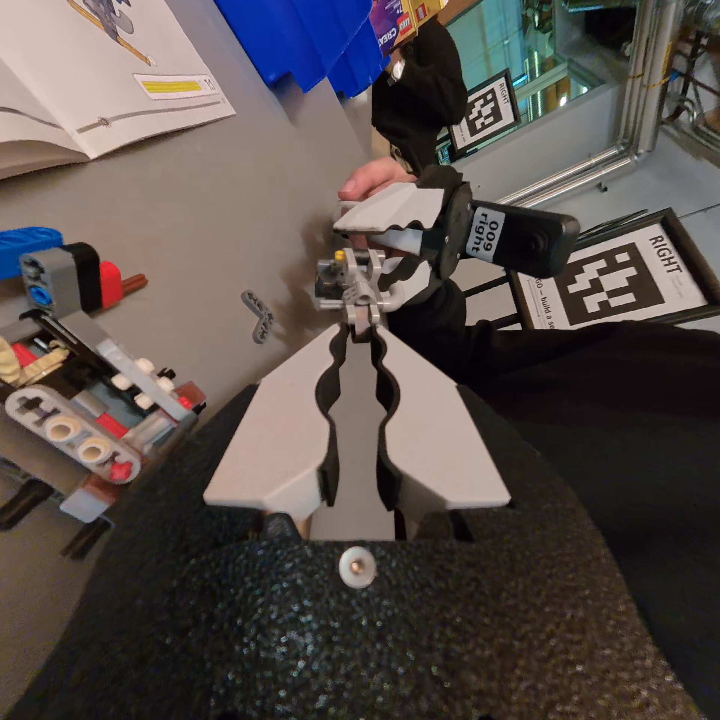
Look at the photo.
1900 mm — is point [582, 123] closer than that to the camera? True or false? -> false
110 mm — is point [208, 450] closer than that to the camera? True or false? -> true
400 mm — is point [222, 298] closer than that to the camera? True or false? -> true
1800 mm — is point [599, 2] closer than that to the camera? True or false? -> false
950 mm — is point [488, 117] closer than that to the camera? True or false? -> false
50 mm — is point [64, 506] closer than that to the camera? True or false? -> false
